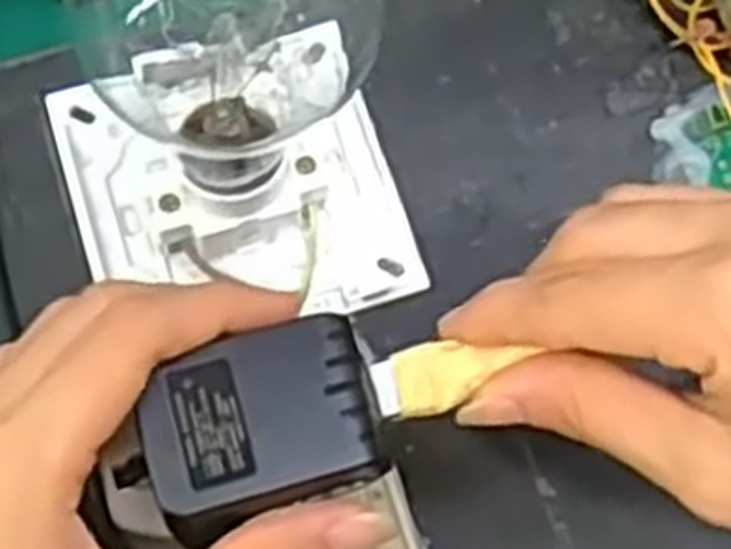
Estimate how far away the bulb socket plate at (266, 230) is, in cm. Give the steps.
Opposite edges: (68, 195), (403, 207)
Physical size ≈ 9.1 cm
Size in the image = √((403 − 68)² + (207 − 195)²) = 335 px
Focal length ≈ 1340 px
Depth = focal length × physical size ÷ size in the image = 1340 × 9.1 ÷ 335 = 36.4 cm
